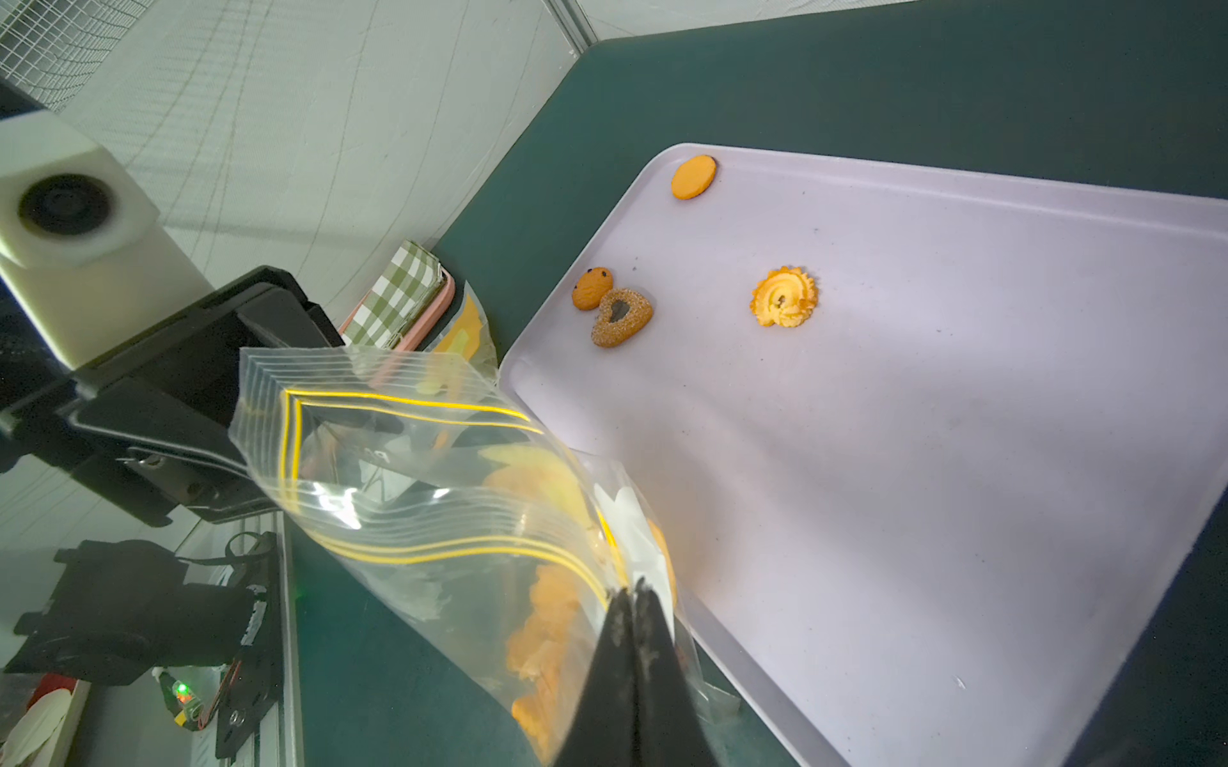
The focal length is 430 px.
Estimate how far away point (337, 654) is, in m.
0.351
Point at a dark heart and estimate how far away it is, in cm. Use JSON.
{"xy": [617, 314], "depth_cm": 34.7}
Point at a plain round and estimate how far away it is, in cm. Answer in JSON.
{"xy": [694, 177], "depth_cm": 37.9}
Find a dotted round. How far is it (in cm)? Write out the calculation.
Pixel: (592, 286)
Opposite edges: (576, 307), (607, 269)
Size in pixels = √((607 - 576)² + (307 - 269)²) = 49 px
Actual size ≈ 4.1 cm
Depth = focal length · actual size / size in pixels = 430 · 4.1 / 49 = 36.0 cm
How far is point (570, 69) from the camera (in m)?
0.701
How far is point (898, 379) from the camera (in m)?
0.222
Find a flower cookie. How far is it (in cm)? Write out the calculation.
Pixel: (783, 296)
Opposite edges: (752, 295), (818, 298)
Size in pixels = √((818 - 752)² + (298 - 295)²) = 66 px
Actual size ≈ 4.0 cm
Depth = focal length · actual size / size in pixels = 430 · 4.0 / 66 = 26.1 cm
